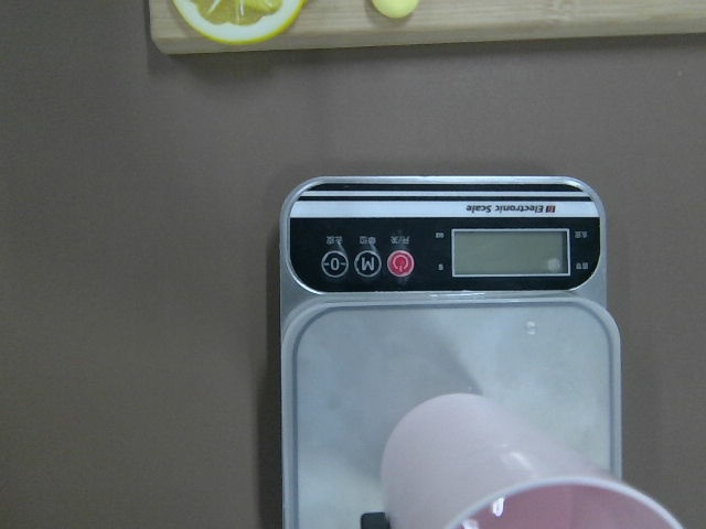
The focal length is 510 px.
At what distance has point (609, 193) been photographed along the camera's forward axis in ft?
0.837

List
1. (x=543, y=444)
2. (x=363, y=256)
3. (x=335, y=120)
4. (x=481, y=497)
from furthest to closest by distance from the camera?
(x=335, y=120), (x=363, y=256), (x=543, y=444), (x=481, y=497)

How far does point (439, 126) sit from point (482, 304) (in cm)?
9.2

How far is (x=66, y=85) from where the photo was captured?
23.6 centimetres

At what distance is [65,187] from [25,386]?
0.093 metres

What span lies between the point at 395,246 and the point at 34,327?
169 millimetres

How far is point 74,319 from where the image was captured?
0.236 metres

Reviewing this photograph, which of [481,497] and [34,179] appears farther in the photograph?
[34,179]

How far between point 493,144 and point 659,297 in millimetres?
114

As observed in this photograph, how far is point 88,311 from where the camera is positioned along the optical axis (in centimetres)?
23.7

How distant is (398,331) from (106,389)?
13.9 centimetres

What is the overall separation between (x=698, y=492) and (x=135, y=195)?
0.315 metres

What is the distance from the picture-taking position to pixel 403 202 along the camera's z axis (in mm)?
225

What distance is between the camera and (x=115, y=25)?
0.779 ft

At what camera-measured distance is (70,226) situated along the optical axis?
0.236 meters

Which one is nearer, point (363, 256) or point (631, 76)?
point (363, 256)

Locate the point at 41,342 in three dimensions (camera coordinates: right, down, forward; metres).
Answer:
(-0.143, 0.034, 0.235)

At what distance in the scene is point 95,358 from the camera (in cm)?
23.7

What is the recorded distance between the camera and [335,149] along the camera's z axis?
0.803ft

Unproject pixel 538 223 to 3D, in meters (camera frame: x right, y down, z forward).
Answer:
(0.083, -0.020, 0.231)

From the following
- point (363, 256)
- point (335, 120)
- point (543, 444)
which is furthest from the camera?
point (335, 120)

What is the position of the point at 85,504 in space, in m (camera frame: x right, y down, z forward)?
(-0.124, 0.110, 0.236)

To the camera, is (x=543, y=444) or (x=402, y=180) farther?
(x=402, y=180)
